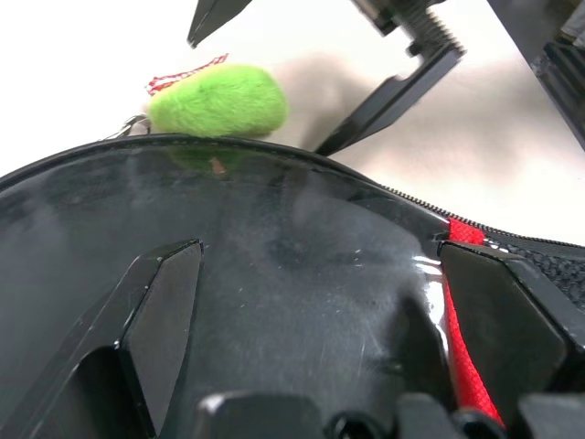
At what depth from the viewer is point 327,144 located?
16.7 centimetres

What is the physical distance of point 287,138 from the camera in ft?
0.594

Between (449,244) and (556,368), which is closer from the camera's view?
(556,368)

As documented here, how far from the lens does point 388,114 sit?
15.2cm

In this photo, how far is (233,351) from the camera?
0.099m

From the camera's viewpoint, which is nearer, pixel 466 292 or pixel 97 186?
pixel 466 292

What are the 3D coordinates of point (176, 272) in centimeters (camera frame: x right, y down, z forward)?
(-2.8, 1.2, 8.5)

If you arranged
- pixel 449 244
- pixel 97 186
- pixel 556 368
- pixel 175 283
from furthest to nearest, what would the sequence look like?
pixel 97 186
pixel 449 244
pixel 175 283
pixel 556 368

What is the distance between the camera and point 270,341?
10.3 cm

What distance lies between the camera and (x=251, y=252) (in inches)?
4.72

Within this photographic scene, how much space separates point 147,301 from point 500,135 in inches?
7.93

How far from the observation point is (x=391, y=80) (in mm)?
150

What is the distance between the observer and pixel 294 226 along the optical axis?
0.127m

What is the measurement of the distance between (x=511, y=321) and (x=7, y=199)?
16.2cm

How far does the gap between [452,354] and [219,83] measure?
0.428ft

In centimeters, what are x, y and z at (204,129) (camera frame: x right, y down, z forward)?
(-3.8, -3.9, 15.2)

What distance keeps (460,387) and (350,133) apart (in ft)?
0.352

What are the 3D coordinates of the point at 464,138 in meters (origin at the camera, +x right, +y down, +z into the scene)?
(0.092, -0.044, 0.192)

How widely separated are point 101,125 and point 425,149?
0.547ft

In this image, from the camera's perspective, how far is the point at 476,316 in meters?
0.086

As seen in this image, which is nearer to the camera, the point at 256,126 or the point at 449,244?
the point at 449,244

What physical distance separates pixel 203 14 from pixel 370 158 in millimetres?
102

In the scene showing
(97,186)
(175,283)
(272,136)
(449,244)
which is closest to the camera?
(175,283)
